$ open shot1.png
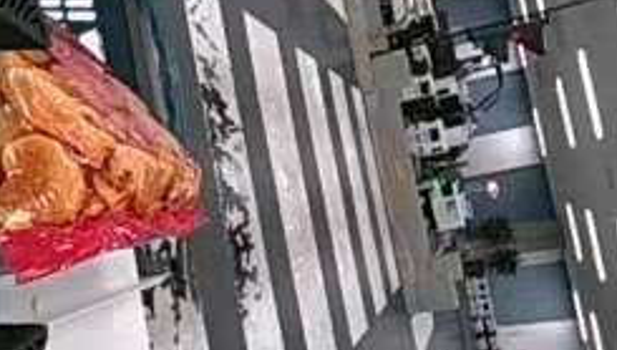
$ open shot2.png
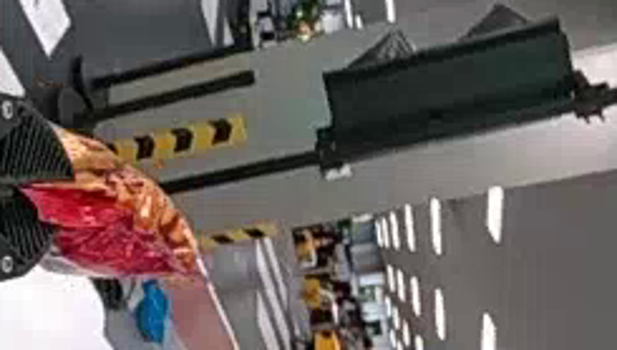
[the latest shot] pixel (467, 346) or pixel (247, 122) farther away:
Pixel (467, 346).
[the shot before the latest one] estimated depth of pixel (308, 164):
3.8 metres.
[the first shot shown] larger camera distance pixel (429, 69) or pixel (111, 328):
Pixel (429, 69).
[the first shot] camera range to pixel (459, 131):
9.7 metres.
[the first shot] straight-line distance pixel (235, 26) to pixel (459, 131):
7.3 metres.
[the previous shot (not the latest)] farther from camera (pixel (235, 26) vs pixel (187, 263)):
Pixel (235, 26).
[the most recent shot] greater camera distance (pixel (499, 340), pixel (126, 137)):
Pixel (499, 340).
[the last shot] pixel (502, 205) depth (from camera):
5.4 metres.
